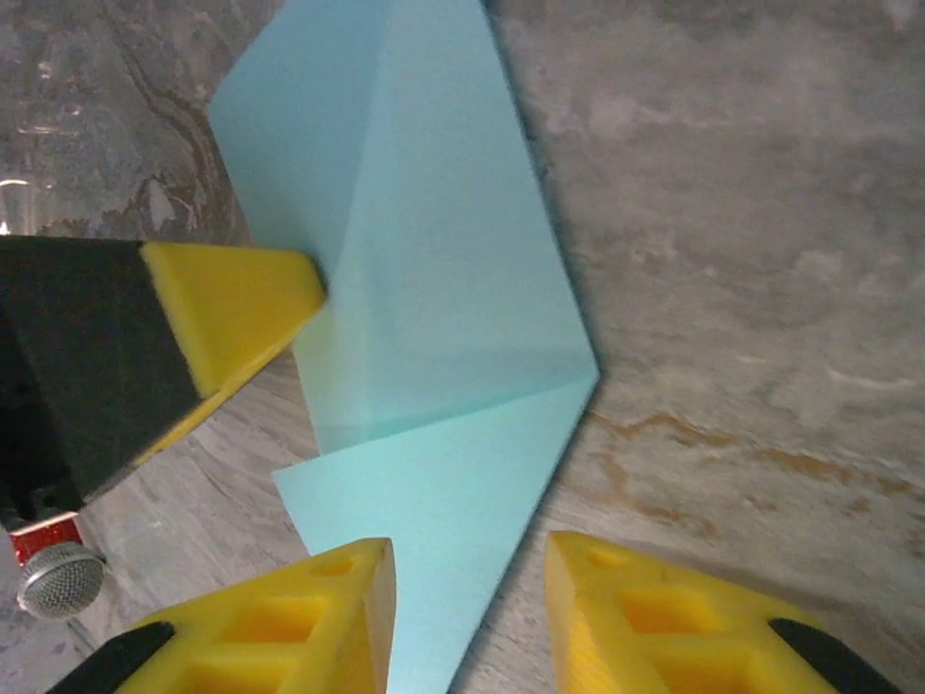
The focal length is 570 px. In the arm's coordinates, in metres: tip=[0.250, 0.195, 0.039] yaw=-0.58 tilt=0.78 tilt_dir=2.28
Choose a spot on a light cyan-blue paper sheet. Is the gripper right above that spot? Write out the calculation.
Light cyan-blue paper sheet: pixel (364, 119)
Spot straight below the gripper: (560, 502)
Error right in the picture ≈ -0.050 m
Error up in the picture ≈ 0.077 m
Picture right, in the arm's axes = (cos(yaw), sin(yaw)) = (cos(-0.58), sin(-0.58)) = (0.836, -0.548)
Picture up, in the arm's axes = (-sin(yaw), cos(yaw)) = (0.548, 0.836)
Move = error right · picture right + error up · picture up = -0.050 · (0.836, -0.548) + 0.077 · (0.548, 0.836) = (0.000, 0.092) m
New position = tip + move = (0.250, 0.195) + (0.000, 0.092) = (0.250, 0.287) m
Distance to move = √(0.000² + 0.092²) = 0.092 m
Lined up (within 0.02 m)? 0.092 ≥ 0.02, so no
